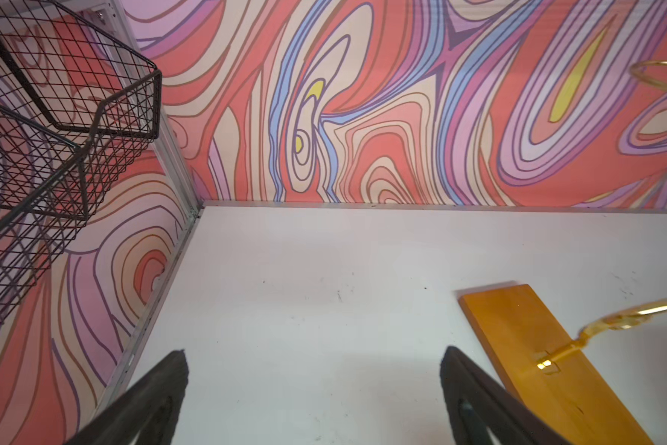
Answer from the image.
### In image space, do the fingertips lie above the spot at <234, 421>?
yes

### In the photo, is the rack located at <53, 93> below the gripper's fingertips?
no

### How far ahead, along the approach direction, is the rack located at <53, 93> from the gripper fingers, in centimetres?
29.3 centimetres

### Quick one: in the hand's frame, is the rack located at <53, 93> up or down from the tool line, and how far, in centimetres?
up by 8.1 centimetres

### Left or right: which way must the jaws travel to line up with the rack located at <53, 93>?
left

